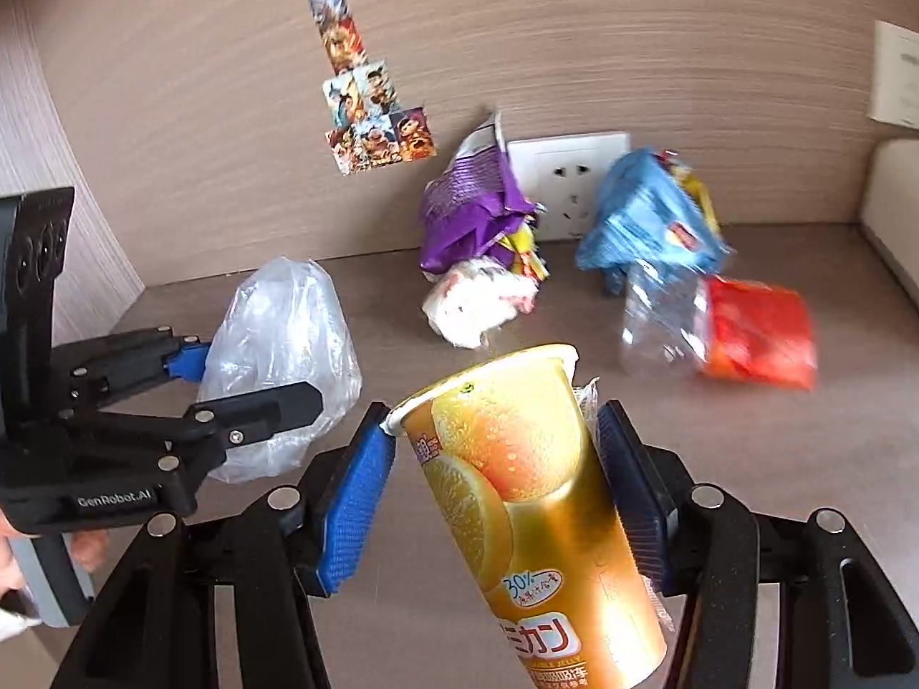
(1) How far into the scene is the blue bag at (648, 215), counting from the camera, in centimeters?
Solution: The blue bag at (648, 215) sits about 23.8cm away.
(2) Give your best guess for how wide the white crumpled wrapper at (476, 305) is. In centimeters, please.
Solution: Best guess: 5.7cm.
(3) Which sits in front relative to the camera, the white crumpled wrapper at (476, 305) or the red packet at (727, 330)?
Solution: Pretty sure it's the red packet.
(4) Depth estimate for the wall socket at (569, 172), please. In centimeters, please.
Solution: Approximately 30.6cm.
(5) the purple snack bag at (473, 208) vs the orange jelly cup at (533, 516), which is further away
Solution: The purple snack bag sits farther back.
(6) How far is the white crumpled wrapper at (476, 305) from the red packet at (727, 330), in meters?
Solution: 0.138m
